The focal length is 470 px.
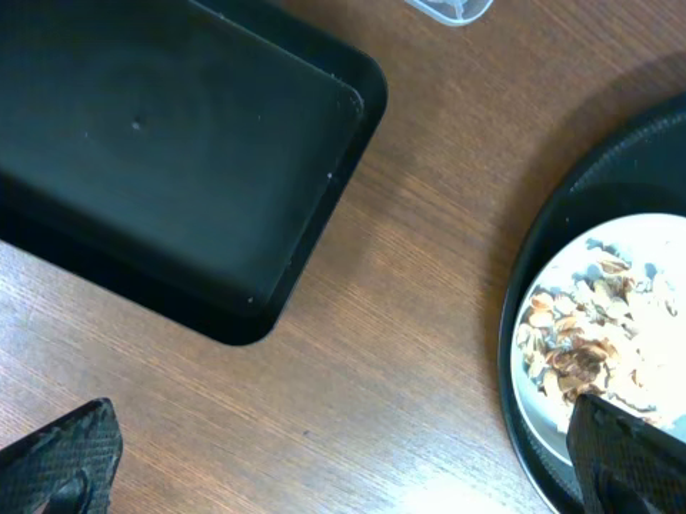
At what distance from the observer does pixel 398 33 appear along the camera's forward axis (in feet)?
1.00

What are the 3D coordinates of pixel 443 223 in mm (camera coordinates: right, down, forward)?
(70, -23, 320)

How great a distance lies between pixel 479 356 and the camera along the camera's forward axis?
1.087ft

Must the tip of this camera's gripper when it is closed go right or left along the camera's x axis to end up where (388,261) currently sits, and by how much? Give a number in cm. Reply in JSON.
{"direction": "right", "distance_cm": 3.1}

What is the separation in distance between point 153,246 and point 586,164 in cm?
29.6

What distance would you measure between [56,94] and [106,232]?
0.302ft

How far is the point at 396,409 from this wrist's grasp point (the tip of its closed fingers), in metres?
0.25

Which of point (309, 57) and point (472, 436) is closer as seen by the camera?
point (309, 57)

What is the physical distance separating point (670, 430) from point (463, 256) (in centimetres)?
20.4

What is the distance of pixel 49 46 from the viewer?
0.963 ft

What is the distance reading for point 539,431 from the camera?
0.32m

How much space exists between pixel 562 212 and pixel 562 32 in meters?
0.12

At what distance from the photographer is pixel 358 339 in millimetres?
325

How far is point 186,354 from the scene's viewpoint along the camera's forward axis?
0.32 m

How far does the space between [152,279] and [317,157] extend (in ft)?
0.45

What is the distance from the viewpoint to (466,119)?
31.3 centimetres

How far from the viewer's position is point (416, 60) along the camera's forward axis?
0.31 meters

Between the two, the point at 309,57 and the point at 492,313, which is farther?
the point at 492,313

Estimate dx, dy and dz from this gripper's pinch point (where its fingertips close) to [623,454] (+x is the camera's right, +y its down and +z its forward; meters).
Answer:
(0.047, -0.001, -0.019)

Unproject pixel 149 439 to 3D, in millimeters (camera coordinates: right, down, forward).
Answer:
(-136, 128, 325)

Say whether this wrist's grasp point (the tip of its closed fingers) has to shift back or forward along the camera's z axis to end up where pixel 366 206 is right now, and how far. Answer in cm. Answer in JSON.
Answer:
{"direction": "forward", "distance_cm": 22.0}

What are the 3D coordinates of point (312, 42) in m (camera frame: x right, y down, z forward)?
(-0.019, -0.137, 0.296)

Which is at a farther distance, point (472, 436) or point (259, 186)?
point (472, 436)

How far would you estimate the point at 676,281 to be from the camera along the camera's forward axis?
32.5 centimetres

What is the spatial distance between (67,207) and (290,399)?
0.20 meters
